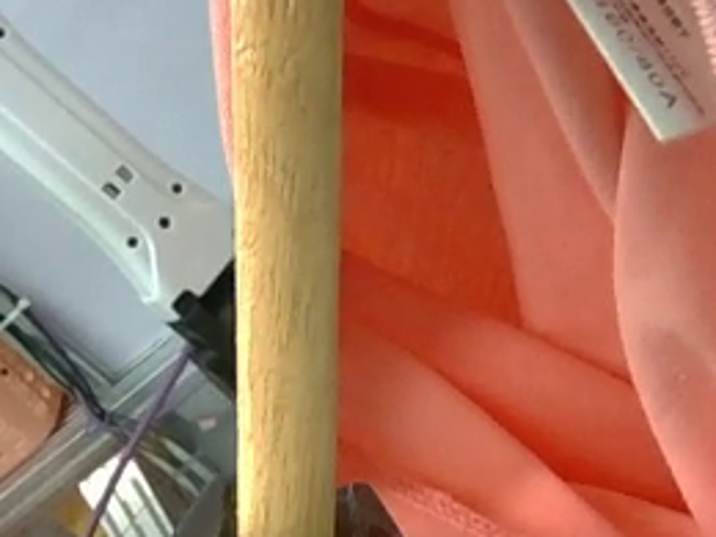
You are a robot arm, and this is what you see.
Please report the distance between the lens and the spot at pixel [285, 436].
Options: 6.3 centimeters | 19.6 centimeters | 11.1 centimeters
11.1 centimeters

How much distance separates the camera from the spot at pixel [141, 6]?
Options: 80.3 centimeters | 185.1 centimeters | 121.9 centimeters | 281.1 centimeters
80.3 centimeters

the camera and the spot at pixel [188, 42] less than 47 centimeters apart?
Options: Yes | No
No

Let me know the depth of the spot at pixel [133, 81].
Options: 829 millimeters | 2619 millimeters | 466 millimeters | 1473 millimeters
829 millimeters

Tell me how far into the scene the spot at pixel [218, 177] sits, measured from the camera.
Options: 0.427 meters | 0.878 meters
0.878 meters

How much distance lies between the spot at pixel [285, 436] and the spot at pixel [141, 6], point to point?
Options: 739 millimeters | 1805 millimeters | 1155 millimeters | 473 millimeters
739 millimeters

